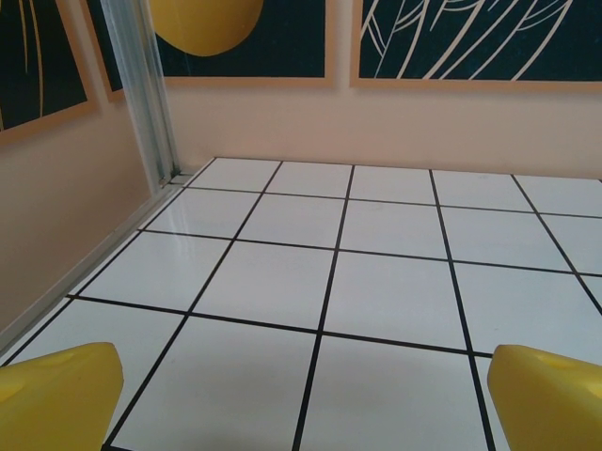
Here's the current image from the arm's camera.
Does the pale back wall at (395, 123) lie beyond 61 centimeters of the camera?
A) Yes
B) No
B
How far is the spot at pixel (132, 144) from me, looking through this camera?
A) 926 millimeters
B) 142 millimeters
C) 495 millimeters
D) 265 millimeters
C
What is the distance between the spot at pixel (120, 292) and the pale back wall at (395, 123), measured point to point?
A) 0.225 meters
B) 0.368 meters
B
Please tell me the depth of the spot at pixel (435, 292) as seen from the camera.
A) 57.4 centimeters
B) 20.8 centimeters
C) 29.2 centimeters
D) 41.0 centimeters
C
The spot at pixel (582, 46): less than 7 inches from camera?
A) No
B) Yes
A
